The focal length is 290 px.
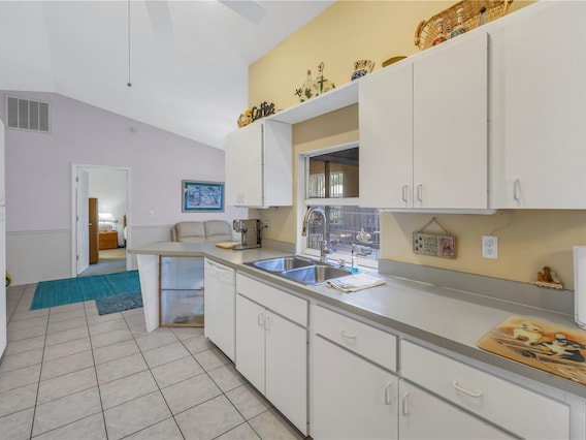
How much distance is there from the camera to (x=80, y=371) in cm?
250

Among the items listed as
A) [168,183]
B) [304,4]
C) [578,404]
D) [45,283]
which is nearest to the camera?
[578,404]

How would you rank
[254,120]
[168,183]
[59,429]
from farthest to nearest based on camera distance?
[168,183] > [254,120] > [59,429]

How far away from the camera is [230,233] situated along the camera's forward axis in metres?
7.21

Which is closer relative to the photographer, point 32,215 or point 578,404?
point 578,404

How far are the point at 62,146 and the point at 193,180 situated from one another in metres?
2.37

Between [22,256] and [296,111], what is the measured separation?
5.47 meters

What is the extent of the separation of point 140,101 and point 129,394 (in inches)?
180

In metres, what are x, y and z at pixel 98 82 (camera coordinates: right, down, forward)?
(-2.94, -2.09, 4.60)

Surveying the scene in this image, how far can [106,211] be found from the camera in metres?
9.19

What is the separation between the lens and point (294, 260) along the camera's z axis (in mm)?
2565

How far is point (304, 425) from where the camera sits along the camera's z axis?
1.64 m

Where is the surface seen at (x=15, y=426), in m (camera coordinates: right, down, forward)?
(-1.70, 1.27, 1.90)

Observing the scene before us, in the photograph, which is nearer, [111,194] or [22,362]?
[22,362]

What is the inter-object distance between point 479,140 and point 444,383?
0.95 meters

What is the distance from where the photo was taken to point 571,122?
3.14 ft

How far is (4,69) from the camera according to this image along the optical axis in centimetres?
429

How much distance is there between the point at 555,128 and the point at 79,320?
4532 mm

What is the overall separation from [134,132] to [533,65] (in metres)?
6.60

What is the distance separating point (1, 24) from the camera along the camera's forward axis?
10.8ft

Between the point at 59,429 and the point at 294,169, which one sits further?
the point at 294,169

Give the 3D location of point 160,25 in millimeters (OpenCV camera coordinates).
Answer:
(-1260, -1860, 2872)

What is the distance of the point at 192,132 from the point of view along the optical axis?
6296 mm
